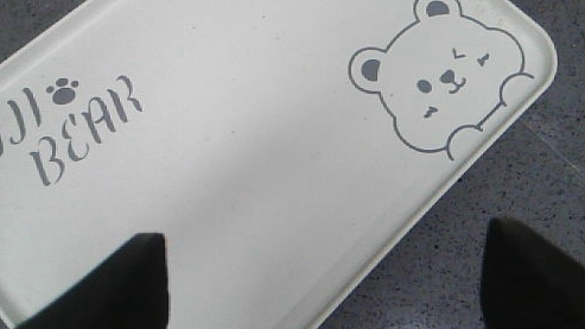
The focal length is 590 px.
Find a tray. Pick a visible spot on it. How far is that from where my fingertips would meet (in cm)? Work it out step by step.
Where the fingertips would meet: at (323, 263), depth ≈ 12.0 cm
Tray: at (279, 88), depth ≈ 40.8 cm
Forward = object depth - fingertip depth = 40.8 - 12.0 = 28.8 cm
Right of the fingertips ≈ -3.0 cm
Down from the fingertips ≈ -5.0 cm
Total distance = sqrt(forward^2 + right^2 + down^2) = sqrt(28.8^2 + (-3.0)^2 + (-5.0)^2) = 29.4 cm
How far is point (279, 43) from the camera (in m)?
0.420
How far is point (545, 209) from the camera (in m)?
0.389
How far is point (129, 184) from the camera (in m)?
0.382
